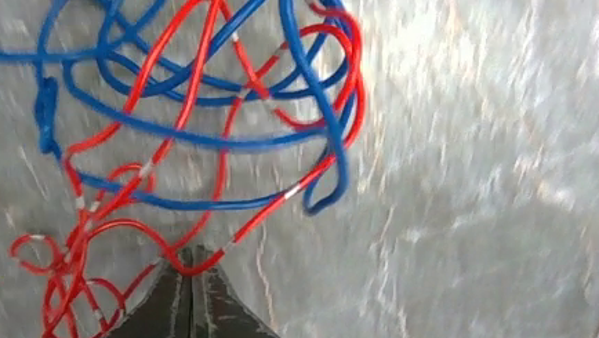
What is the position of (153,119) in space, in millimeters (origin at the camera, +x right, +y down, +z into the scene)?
(-34, -11, 133)

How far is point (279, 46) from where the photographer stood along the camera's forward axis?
0.13m

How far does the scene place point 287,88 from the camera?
0.14 m

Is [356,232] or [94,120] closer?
[94,120]

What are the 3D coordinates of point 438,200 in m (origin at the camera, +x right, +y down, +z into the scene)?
(0.034, 0.008, 0.157)

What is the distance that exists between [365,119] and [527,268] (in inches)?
2.56

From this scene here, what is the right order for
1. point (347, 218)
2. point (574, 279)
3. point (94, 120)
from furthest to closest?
point (574, 279), point (347, 218), point (94, 120)

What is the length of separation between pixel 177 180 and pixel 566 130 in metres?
0.09

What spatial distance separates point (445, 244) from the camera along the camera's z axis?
16.2cm

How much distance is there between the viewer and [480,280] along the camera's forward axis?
0.555 feet

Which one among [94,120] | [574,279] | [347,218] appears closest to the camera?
[94,120]

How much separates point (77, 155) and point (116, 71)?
2.3 centimetres

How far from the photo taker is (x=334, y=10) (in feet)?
0.42

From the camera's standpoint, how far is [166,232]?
0.15 m

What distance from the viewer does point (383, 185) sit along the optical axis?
0.497 ft

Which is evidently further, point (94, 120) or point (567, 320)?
point (567, 320)

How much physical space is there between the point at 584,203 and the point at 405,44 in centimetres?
6.6

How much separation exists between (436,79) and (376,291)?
2.31 inches

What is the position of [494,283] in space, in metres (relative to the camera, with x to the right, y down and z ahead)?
(0.052, 0.031, 0.170)

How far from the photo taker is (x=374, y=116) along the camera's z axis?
14.4 centimetres

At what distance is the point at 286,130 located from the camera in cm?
14.1

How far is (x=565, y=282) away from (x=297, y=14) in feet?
0.35
